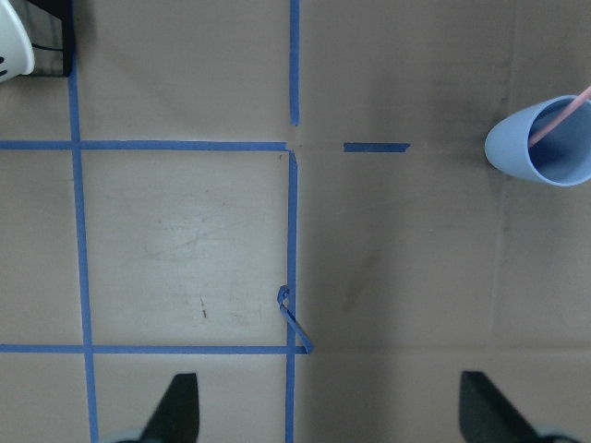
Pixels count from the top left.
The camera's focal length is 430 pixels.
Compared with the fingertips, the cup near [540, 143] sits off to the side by 24.8 cm to the right.
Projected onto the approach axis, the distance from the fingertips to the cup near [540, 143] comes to 31.0 cm.
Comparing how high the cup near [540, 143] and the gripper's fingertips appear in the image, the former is higher.
